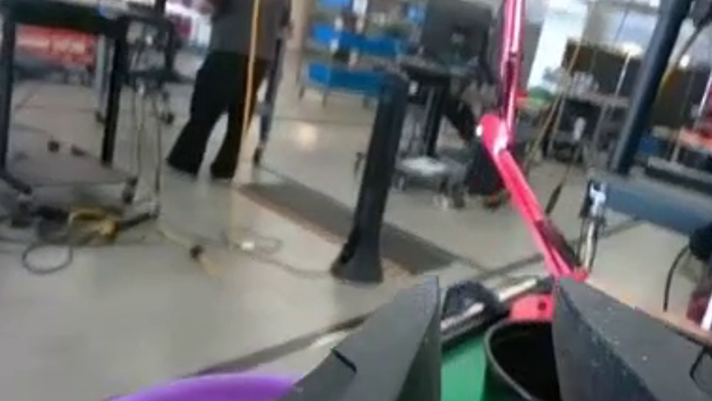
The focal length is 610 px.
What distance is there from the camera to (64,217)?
10.035 feet

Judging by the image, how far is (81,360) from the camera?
2.034m

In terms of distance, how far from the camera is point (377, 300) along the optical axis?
2.811m

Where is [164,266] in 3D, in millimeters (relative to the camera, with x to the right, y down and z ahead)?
(-812, 285, 2787)

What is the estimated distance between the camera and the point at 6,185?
3125 millimetres

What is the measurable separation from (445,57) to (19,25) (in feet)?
7.920

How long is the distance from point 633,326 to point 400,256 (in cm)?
332.9

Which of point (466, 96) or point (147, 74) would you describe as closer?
point (147, 74)

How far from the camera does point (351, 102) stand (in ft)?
20.933

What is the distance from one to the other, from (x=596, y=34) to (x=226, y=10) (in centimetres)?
366.9

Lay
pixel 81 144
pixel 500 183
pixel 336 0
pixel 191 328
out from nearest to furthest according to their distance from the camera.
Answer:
pixel 191 328 → pixel 81 144 → pixel 500 183 → pixel 336 0

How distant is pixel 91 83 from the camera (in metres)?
4.907

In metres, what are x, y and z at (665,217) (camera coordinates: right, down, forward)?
(0.583, 0.032, 1.079)

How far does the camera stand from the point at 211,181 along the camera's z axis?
160.44 inches

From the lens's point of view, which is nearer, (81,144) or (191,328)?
(191,328)

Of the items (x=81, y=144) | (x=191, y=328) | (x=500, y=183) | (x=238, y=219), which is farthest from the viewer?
(x=500, y=183)

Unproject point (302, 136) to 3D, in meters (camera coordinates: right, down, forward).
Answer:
(-0.468, -0.589, 5.733)

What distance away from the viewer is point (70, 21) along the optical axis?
2956 millimetres

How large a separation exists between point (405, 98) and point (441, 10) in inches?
59.72

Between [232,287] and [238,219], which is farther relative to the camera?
[238,219]

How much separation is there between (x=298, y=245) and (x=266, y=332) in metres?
0.979

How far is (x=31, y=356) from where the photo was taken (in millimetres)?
2018

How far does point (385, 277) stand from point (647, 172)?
1.945 meters
